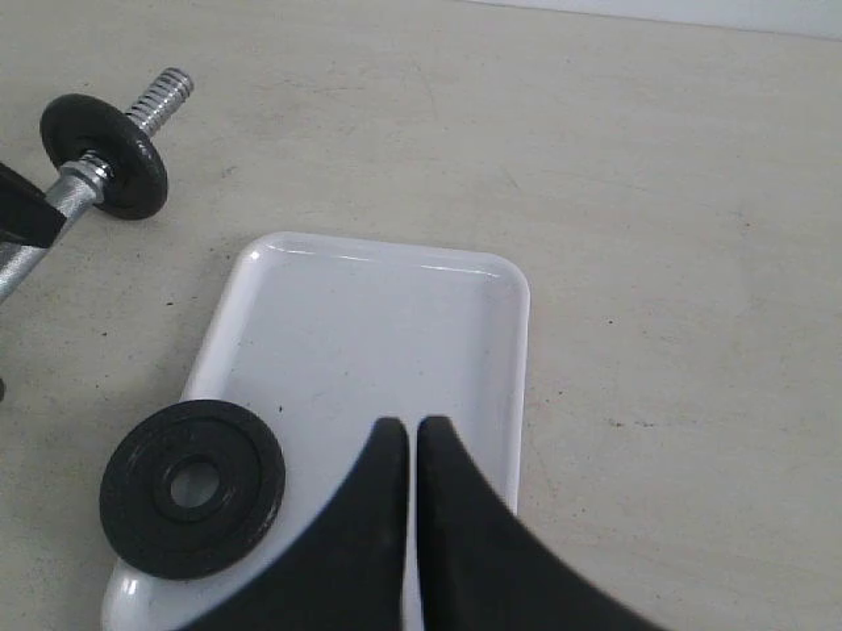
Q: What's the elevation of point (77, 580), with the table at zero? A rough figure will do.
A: It's 0 millimeters up.
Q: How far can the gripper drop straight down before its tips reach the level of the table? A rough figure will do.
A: I'd estimate 240 millimeters.
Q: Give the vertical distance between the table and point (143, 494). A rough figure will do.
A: Its height is 22 millimeters.
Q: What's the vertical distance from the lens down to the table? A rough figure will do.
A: It's 358 millimeters up.
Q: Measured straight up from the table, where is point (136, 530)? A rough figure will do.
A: It's 22 millimeters up.
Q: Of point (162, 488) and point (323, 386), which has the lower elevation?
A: Point (323, 386) is lower.
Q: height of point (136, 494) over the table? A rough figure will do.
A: Its height is 22 millimeters.
